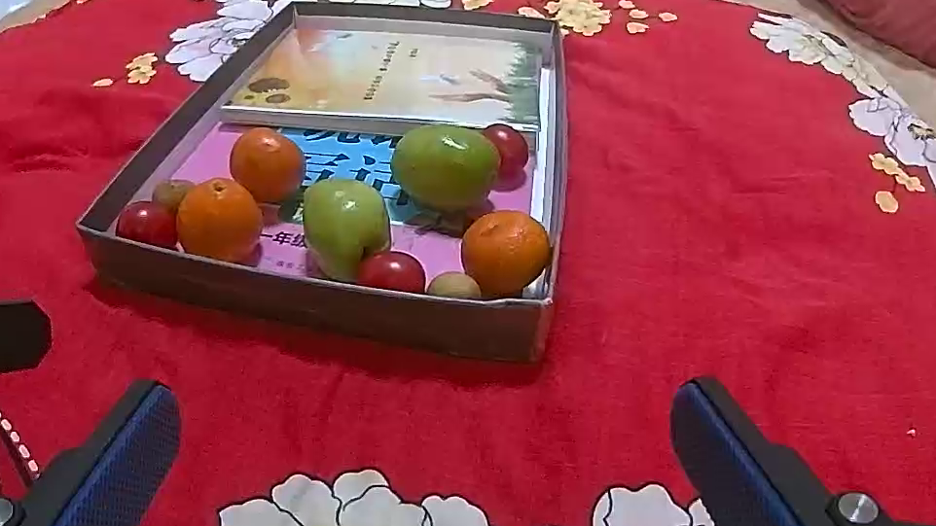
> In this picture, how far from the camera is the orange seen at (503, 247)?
24.7cm.
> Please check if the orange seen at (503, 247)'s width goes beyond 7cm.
No.
